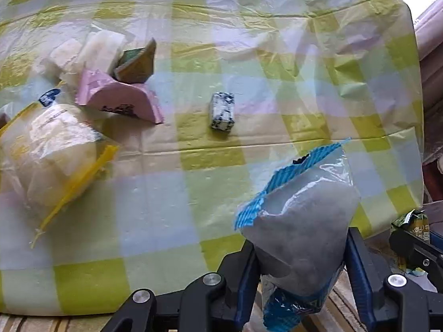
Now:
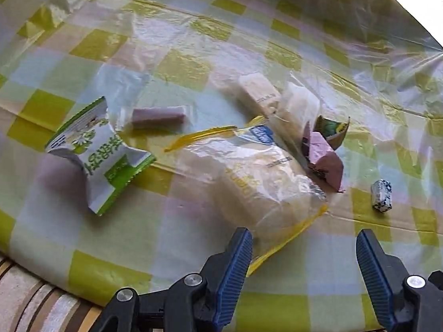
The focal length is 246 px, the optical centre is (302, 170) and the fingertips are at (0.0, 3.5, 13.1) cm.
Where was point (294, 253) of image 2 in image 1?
[101, 210]
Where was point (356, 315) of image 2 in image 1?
[193, 268]
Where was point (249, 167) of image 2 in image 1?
[24, 137]
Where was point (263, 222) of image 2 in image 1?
[31, 188]
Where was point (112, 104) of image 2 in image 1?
out of view
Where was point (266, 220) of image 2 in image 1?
[32, 185]
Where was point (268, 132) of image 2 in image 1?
[54, 93]
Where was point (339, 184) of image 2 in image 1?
[153, 115]
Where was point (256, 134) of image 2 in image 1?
[42, 100]
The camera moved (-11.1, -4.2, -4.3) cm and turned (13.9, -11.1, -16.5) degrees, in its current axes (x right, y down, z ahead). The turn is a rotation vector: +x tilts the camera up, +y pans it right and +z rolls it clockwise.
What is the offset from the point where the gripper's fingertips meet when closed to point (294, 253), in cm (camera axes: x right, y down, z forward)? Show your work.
In image 1: (101, 210)
Lens distortion: too large to triangulate
Estimated depth ≈ 18.5 cm
Right of the camera ≈ -0.6 cm
Down from the camera ≈ 6.5 cm
From the fingertips = (right, down, depth) - fingertips = (-0.6, 6.5, 18.5) - (0.0, 3.5, 13.1) = (-0.6, 3.0, 5.4) cm
If I closed now, would that point be between the fingertips? no
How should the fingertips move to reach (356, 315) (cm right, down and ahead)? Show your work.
In image 1: (193, 268)
Lens distortion: too large to triangulate
Estimated depth ≈ 18.1 cm
Right of the camera ≈ 4.6 cm
Down from the camera ≈ 12.4 cm
From the fingertips = (right, down, depth) - fingertips = (4.6, 12.4, 18.1) - (0.0, 3.5, 13.1) = (4.6, 8.9, 5.0) cm
If I closed now, would that point be between the fingertips? no
